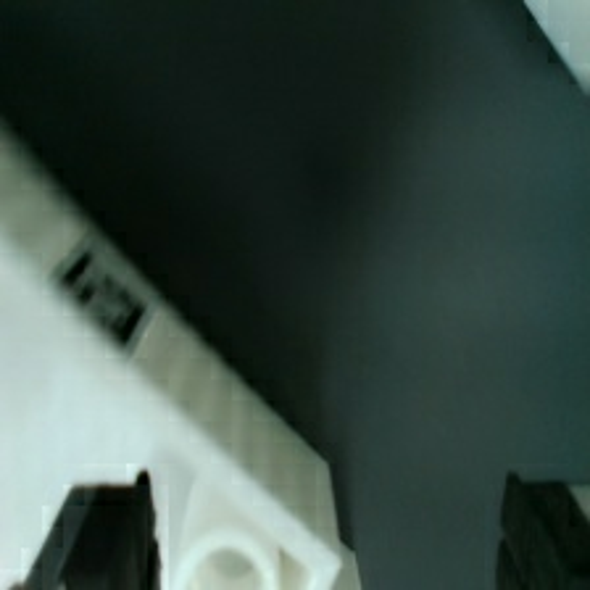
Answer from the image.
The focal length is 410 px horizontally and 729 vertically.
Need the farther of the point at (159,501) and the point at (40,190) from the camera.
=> the point at (159,501)
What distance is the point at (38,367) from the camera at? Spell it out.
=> one hundred forty-one millimetres
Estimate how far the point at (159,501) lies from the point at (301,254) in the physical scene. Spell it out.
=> seventy-three millimetres
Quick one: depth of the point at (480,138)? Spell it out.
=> one hundred forty-one millimetres
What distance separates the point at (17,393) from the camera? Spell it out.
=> one hundred forty-one millimetres
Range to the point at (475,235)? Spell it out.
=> one hundred forty-seven millimetres
